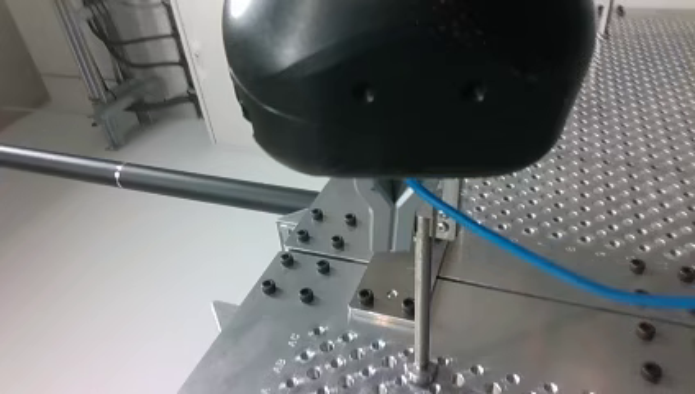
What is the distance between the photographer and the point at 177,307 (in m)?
1.33

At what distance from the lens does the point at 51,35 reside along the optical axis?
7.394 feet

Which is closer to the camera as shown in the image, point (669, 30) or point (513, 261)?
point (513, 261)

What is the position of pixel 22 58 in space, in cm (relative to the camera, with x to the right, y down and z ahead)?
(-156.1, -72.7, 234.9)

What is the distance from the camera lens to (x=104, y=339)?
1267mm

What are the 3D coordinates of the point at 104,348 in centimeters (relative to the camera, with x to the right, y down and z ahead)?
(-62.0, 33.9, 124.5)

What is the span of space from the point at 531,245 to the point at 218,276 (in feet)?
3.83

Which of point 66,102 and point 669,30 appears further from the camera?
point 66,102

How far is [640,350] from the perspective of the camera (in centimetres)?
29.3

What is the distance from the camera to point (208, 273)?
4.669 feet

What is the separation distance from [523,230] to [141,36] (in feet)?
6.69

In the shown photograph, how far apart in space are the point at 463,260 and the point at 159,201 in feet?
5.12

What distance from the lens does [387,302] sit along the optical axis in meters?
0.33

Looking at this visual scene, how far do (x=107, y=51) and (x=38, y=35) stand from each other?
0.57 meters

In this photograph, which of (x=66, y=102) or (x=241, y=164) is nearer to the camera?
(x=241, y=164)

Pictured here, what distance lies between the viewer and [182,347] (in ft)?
4.03

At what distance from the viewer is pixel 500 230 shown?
39.2cm

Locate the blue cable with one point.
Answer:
[531,256]
